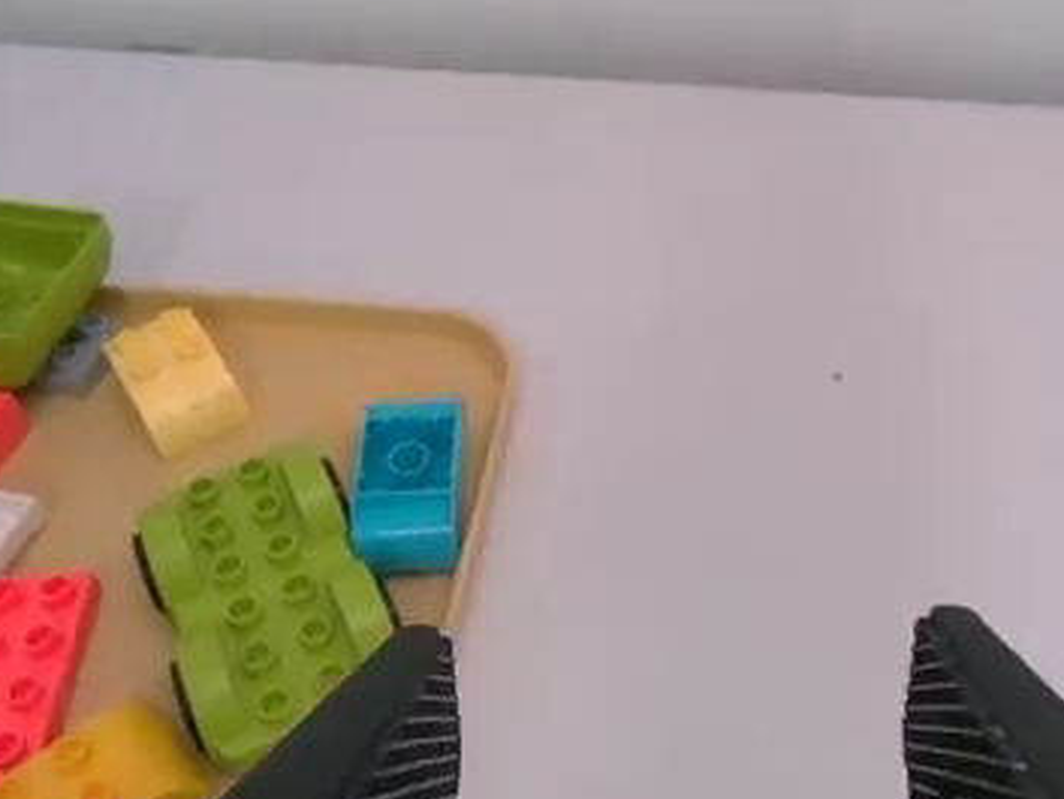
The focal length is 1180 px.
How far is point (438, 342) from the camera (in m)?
0.441
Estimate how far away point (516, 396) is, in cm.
42.8
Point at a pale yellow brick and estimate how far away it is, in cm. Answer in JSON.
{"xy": [176, 378], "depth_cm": 40.2}
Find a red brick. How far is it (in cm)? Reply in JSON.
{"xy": [7, 682], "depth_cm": 33.1}
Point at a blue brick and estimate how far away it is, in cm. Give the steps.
Pixel: (408, 483)
Endpoints: (406, 402), (406, 574)
Apparent span = 574 - 402 = 172 px
Actual span: about 5.6 cm
Distance = focal length * actual span / apparent span = 1180 * 5.6 / 172 = 38.4 cm
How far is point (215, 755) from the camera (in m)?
0.309
